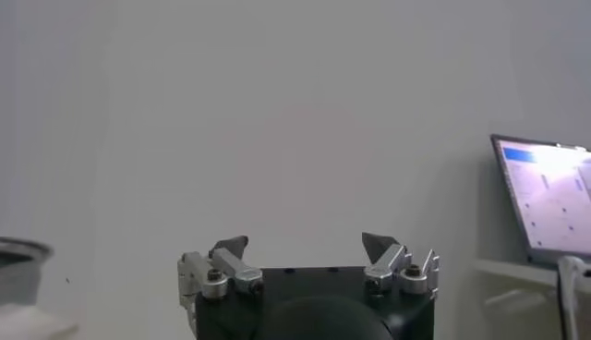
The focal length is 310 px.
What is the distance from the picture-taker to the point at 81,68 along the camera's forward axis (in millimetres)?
524

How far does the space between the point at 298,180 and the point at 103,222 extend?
13.47 inches

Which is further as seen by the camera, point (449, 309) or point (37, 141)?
point (449, 309)

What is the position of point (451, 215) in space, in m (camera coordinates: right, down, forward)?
(0.303, 0.079, 0.599)

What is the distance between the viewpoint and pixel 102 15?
0.540 metres

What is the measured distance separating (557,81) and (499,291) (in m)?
0.485

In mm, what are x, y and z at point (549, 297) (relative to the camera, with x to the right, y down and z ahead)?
(368, 177, 439)

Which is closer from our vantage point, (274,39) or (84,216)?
(84,216)

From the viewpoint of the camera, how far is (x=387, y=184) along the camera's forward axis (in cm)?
59.3

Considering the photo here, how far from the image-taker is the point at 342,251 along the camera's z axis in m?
0.562

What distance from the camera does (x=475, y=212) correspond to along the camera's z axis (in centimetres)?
60.6

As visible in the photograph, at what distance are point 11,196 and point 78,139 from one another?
133 millimetres

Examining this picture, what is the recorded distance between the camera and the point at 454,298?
57.5 centimetres

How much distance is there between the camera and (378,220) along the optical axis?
580 millimetres

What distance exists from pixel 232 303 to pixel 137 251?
45.2 cm

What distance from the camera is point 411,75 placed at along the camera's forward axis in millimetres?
630

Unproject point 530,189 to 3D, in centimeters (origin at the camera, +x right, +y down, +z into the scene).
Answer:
(43.2, 2.6, 55.8)

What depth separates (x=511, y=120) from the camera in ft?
2.124

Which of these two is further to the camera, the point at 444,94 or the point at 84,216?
the point at 444,94

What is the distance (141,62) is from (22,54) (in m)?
0.186

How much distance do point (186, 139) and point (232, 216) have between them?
0.532 ft
